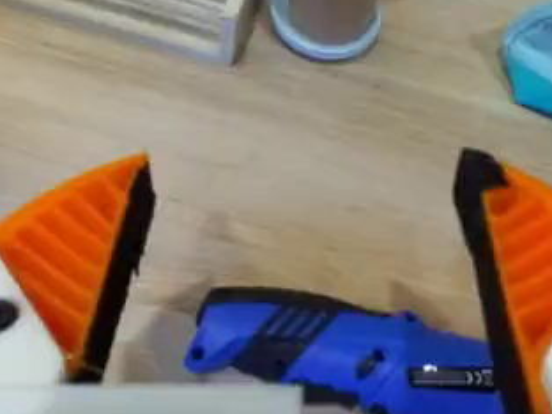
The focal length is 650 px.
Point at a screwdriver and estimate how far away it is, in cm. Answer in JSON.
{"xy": [335, 351], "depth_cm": 31.0}
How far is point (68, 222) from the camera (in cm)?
17.3
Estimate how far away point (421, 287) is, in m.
0.38
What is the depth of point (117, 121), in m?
0.40
